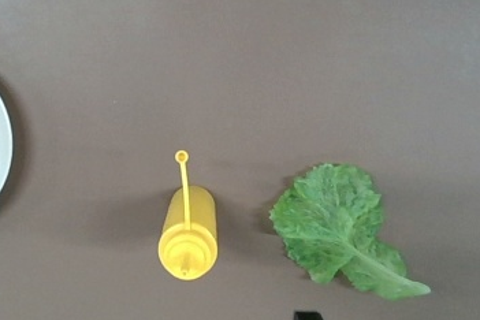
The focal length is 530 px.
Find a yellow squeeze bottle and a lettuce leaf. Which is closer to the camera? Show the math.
Yellow squeeze bottle: pixel (188, 245), depth ≈ 41.2 cm
Lettuce leaf: pixel (327, 218), depth ≈ 53.8 cm
Compare the depths: 41.2 < 53.8
Closer: yellow squeeze bottle
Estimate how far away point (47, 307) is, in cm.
58.6
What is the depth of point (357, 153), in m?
0.55
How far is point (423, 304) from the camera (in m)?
0.56
